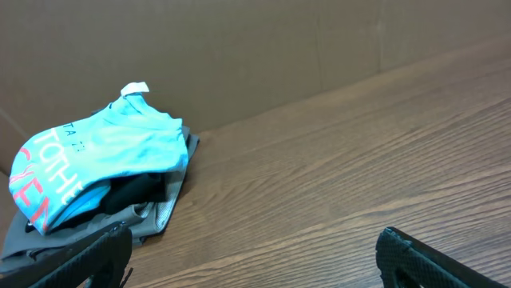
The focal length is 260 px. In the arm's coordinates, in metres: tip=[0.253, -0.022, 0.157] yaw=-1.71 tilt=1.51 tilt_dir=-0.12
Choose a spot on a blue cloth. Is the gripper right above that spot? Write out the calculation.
Blue cloth: at (124, 142)
Where the gripper would land: below the image
Error right in the image ≈ -0.219 m
Error up in the image ≈ 0.269 m
Image right, in the arm's axes = (cos(yaw), sin(yaw)) = (cos(-1.71), sin(-1.71)) = (-0.139, -0.990)
Image up, in the arm's axes = (-sin(yaw), cos(yaw)) = (0.990, -0.139)
Move = error right × image right + error up × image up = -0.219 × (-0.139, -0.990) + 0.269 × (0.990, -0.139) = (0.297, 0.179) m
New position = tip + move = (0.253, -0.022) + (0.297, 0.179) = (0.550, 0.157) m
Distance to move = √(0.297² + 0.179²) = 0.347 m
Lined up (within 0.02 m)? 0.347 ≥ 0.02, so no
